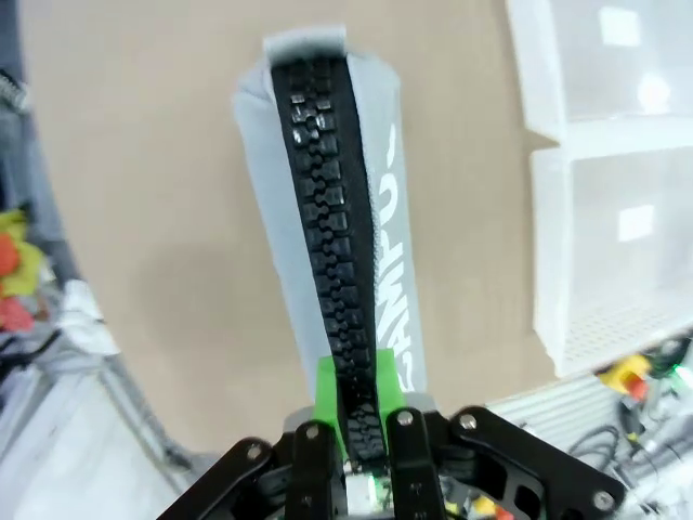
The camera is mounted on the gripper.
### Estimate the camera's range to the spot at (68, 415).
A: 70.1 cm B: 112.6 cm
B

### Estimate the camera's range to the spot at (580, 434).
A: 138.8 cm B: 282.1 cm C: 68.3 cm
C

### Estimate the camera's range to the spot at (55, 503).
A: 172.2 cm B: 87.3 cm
B

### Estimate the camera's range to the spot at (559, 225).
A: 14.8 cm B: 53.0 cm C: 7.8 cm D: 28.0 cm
D

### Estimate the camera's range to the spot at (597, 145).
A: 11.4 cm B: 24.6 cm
B

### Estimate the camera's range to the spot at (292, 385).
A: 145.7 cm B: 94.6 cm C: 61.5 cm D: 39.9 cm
D

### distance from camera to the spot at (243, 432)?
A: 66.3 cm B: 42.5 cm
B

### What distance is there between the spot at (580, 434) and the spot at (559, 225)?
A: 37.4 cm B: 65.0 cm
B

